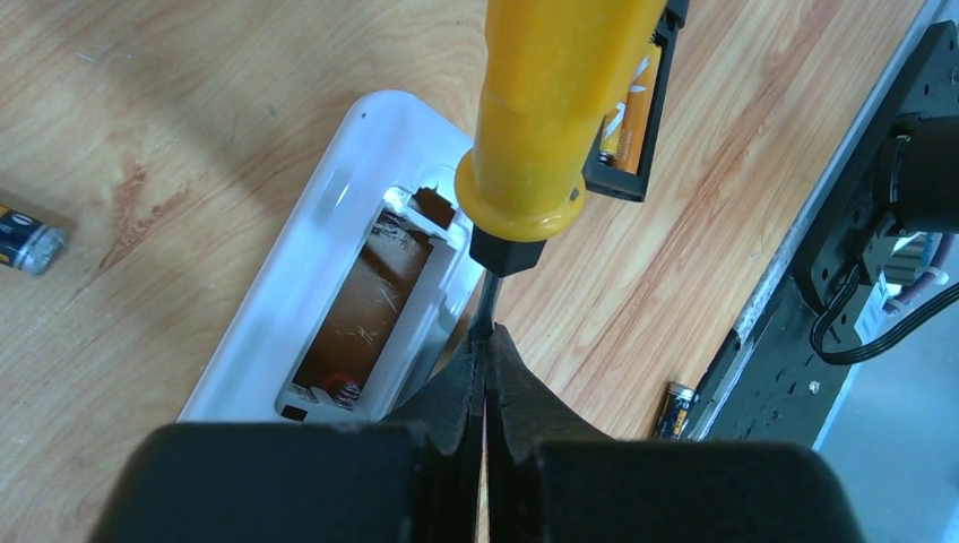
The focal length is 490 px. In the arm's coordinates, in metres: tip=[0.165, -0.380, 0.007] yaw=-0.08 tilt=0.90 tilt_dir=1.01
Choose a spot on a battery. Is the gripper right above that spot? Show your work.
Battery: at (31, 240)
Spot straight below the gripper: (477, 330)
Error right in the picture ≈ -0.101 m
Error up in the picture ≈ 0.031 m
Picture right, in the arm's axes = (cos(yaw), sin(yaw)) = (cos(-0.08), sin(-0.08)) = (0.997, -0.080)
Picture up, in the arm's axes = (-sin(yaw), cos(yaw)) = (0.080, 0.997)
Move = error right × picture right + error up × picture up = -0.101 × (0.997, -0.080) + 0.031 × (0.080, 0.997) = (-0.098, 0.039) m
Goal = tip + move = (0.165, -0.380) + (-0.098, 0.039) = (0.067, -0.341) m
Distance to move = √((-0.098)² + 0.039²) = 0.105 m
Lined up (within 0.02 m)? 0.105 ≥ 0.02, so no
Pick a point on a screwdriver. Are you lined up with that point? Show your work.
Screwdriver: at (564, 44)
Spot straight below the gripper: (477, 330)
Error right in the picture ≈ -0.042 m (as if seen from straight overhead; perspective puts the point's pixel right of the landing spot)
Error up in the picture ≈ 0.053 m
Picture right, in the arm's axes = (cos(yaw), sin(yaw)) = (cos(-0.08), sin(-0.08)) = (0.997, -0.080)
Picture up, in the arm's axes = (-sin(yaw), cos(yaw)) = (0.080, 0.997)
Move = error right × picture right + error up × picture up = -0.042 × (0.997, -0.080) + 0.053 × (0.080, 0.997) = (-0.038, 0.056) m
Goal = tip + move = (0.165, -0.380) + (-0.038, 0.056) = (0.127, -0.324) m
Distance to move = √((-0.038)² + 0.056²) = 0.068 m
Lined up (within 0.02 m)? 0.068 ≥ 0.02, so no
